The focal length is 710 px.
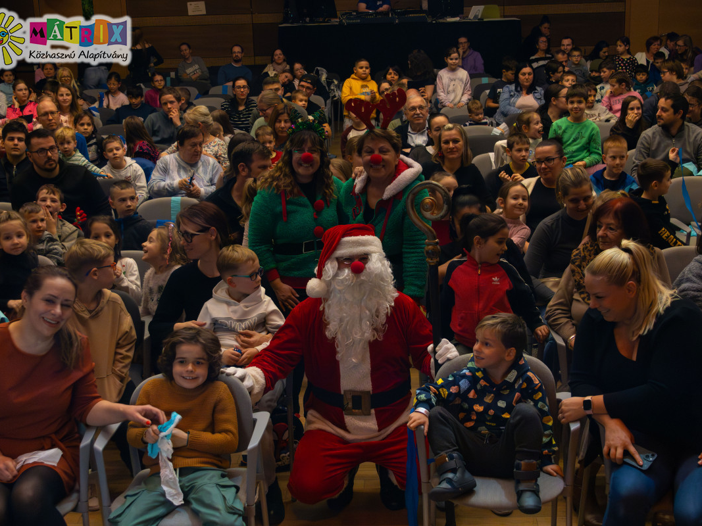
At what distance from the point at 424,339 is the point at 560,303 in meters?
0.75

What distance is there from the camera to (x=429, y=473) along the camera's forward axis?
2438mm

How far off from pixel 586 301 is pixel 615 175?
1.72 metres

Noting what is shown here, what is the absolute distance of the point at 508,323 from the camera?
7.94 ft

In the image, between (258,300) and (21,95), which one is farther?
(21,95)

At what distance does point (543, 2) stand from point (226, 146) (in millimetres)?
9007

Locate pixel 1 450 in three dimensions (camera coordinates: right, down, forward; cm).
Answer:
(-119, 64, 242)

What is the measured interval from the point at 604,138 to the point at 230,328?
473 cm

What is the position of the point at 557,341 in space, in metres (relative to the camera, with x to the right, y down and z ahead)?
(0.91, 0.35, 3.10)

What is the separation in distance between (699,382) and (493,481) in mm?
754

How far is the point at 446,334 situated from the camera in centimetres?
323

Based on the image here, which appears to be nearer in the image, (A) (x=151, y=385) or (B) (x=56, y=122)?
(A) (x=151, y=385)

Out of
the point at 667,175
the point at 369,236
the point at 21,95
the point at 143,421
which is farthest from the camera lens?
the point at 21,95

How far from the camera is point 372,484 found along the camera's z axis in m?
3.14

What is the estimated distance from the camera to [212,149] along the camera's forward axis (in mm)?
5673

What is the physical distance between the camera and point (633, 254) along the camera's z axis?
236 centimetres

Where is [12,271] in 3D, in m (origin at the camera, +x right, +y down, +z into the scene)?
(-1.64, 0.04, 3.42)

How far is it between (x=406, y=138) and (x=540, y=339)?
3.38 meters

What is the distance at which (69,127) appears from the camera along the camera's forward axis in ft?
18.2

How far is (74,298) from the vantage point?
8.02 feet

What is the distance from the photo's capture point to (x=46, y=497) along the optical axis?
2299mm

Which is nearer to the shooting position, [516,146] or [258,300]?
[258,300]

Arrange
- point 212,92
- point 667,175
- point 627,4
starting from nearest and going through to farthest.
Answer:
1. point 667,175
2. point 212,92
3. point 627,4
